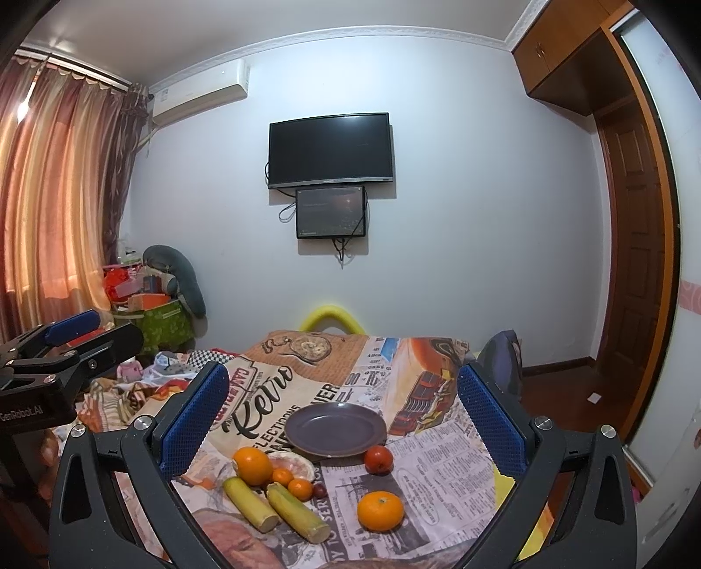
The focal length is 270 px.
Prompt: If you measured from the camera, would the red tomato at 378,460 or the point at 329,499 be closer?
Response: point at 329,499

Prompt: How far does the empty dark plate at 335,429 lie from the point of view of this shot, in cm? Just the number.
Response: 48.4

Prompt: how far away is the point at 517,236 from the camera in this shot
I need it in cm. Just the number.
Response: 140.9

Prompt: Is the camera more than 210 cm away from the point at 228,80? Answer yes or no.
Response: no

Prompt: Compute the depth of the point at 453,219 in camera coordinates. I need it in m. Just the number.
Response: 1.445

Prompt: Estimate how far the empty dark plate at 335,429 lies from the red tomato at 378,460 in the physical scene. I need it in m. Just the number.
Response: 0.136

